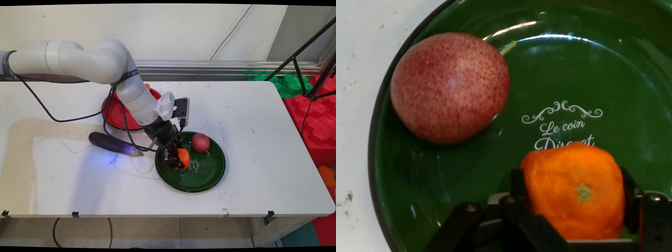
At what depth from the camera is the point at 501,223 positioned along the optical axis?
0.442 ft

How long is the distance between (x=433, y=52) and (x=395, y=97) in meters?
0.032

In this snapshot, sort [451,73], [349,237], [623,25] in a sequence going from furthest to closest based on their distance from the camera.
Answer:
[623,25] → [349,237] → [451,73]

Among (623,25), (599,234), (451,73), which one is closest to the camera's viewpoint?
(599,234)

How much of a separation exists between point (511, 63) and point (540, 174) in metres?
0.099

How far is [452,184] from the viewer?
21.8 centimetres

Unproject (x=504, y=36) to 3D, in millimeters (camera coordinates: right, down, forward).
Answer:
(0, -62, 237)

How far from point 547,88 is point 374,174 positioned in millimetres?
121

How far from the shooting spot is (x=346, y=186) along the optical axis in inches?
8.64

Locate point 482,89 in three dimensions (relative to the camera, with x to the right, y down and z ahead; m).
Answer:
(-0.011, -0.019, 0.178)

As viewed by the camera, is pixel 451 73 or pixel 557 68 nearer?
pixel 451 73

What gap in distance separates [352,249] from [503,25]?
0.174 metres

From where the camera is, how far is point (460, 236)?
0.115m

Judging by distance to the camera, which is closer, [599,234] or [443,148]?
[599,234]

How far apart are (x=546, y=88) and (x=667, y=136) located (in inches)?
3.36

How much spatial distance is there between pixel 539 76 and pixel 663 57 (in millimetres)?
84

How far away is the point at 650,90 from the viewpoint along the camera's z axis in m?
0.234

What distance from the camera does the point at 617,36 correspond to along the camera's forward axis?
0.238 meters

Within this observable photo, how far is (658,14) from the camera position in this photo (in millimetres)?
223

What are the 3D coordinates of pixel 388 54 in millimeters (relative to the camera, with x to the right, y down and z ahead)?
(-79, -50, 238)

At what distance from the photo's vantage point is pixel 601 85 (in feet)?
0.770

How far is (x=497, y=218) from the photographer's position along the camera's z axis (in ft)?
0.446

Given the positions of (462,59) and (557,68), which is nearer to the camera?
(462,59)
